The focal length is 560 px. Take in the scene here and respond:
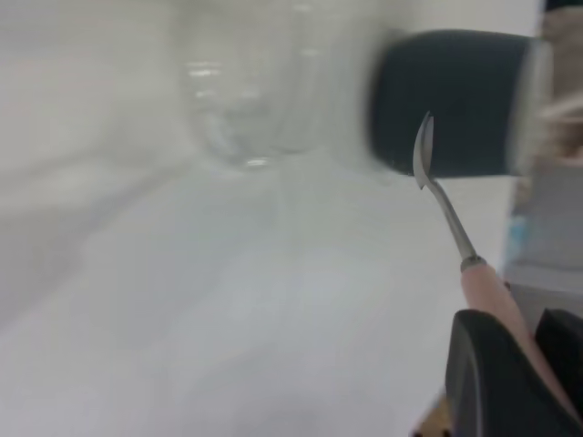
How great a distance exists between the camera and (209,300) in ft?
0.808

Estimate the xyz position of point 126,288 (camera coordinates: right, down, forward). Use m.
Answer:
(-0.062, 0.023, 0.203)

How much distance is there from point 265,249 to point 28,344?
0.415ft

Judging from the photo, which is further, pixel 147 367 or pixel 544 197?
pixel 544 197

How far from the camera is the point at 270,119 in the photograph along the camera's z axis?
26.0cm

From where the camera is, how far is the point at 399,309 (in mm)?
468

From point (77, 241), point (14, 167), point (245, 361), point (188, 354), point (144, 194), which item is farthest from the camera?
point (245, 361)

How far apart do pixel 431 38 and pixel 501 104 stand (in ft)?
0.211

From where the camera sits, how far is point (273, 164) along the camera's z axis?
0.270m

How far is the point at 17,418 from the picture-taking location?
0.175 metres

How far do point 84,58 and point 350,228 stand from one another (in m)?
0.218

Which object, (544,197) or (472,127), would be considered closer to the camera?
(472,127)

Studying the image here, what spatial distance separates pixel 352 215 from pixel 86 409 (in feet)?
0.677

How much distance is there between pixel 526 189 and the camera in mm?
1319

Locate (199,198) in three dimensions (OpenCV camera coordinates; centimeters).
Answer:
(-4.0, -1.1, 22.9)

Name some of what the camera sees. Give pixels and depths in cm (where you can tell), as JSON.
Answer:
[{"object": "grey cup", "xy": [451, 100], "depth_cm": 31.4}, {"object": "spoon", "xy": [455, 228]}]

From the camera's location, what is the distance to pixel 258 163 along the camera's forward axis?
25.9 cm

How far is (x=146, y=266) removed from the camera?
21.0cm
